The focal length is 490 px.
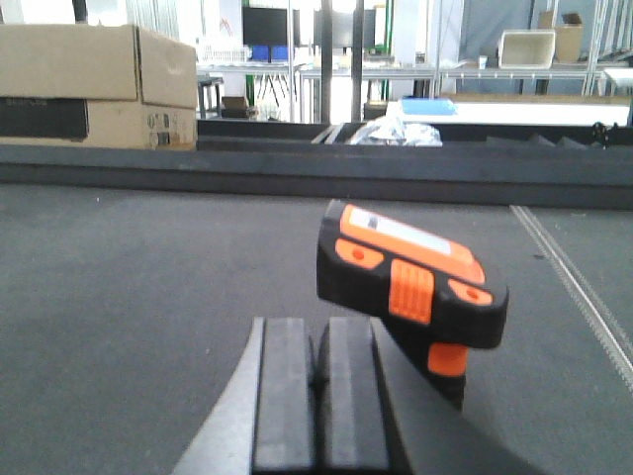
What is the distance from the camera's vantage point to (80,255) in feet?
2.20

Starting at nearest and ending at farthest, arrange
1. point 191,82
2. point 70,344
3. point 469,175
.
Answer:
1. point 70,344
2. point 469,175
3. point 191,82

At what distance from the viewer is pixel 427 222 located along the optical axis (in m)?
0.78

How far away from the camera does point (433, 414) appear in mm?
85

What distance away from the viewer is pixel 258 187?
3.003 ft

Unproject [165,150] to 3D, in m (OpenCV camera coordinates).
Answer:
(-0.282, -0.134, 0.918)

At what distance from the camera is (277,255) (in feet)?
2.19

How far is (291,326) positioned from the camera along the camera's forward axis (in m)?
0.11

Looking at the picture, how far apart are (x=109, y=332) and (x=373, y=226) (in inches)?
14.01

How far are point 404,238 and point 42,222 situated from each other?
0.73 metres

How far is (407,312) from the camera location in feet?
0.78

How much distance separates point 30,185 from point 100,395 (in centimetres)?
74.3

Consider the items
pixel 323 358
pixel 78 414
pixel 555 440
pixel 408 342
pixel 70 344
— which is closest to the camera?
pixel 323 358

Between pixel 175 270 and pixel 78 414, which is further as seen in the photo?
pixel 175 270

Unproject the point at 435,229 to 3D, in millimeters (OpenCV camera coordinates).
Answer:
(181, 10, 745)

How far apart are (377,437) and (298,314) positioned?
17.44 inches

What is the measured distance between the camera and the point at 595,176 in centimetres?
79.9

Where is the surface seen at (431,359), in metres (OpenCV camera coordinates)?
(0.061, 0.073, 0.262)

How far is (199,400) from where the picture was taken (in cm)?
40.2

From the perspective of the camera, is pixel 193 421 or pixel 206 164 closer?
pixel 193 421

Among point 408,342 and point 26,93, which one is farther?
point 26,93

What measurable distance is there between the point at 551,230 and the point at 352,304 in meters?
0.59

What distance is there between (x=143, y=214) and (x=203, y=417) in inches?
20.29
